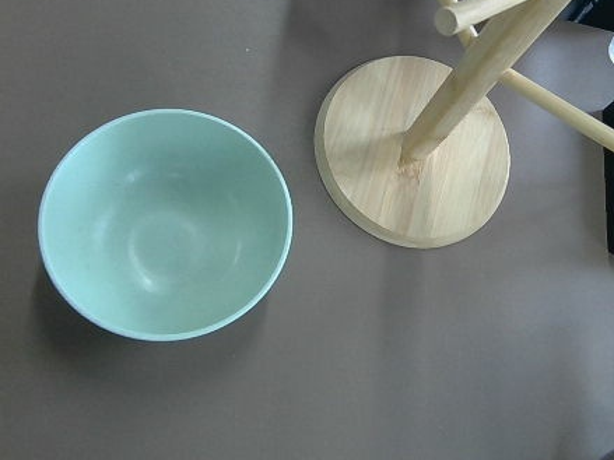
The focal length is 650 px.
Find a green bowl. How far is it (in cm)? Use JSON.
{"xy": [165, 224], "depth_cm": 40.1}
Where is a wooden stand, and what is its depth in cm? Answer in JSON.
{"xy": [413, 151], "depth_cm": 45.4}
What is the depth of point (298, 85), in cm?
47.4
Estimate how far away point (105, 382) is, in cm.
37.4
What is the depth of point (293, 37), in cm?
48.5
